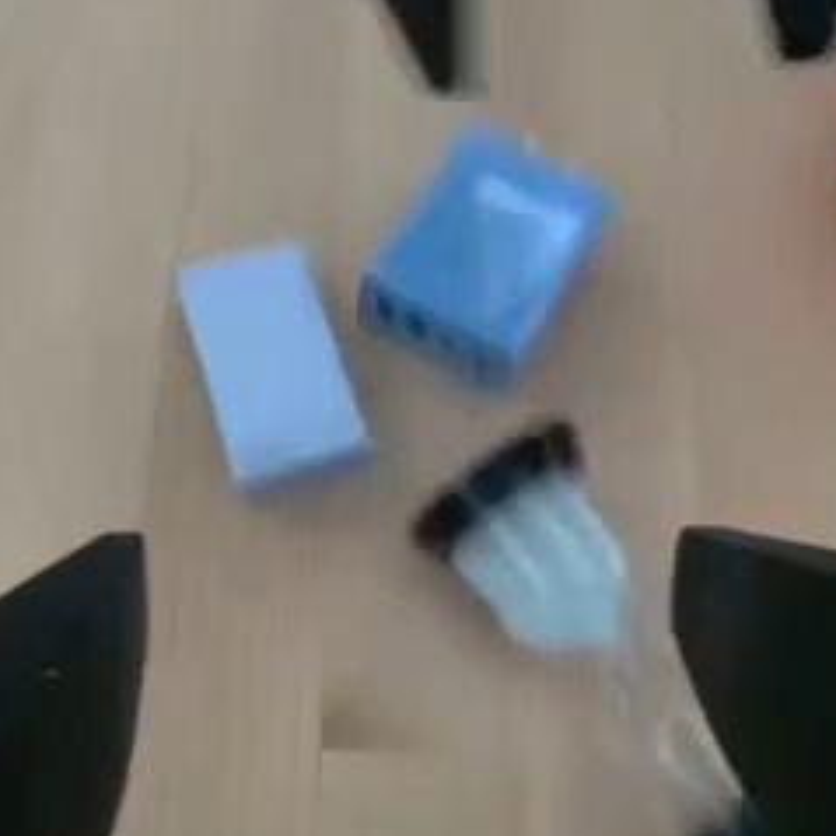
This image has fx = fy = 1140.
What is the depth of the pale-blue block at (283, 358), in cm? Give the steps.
True size ~ 3.4 cm
Edges: (206, 381), (334, 344)
Apparent size = sqrt((334 - 206)**2 + (381 - 344)**2) = 133 px
Depth = focal length * true size / apparent size = 1140 * 3.4 / 133 = 29.1 cm
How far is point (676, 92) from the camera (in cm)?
34.3
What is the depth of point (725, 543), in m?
0.096
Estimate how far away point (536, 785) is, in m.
0.261
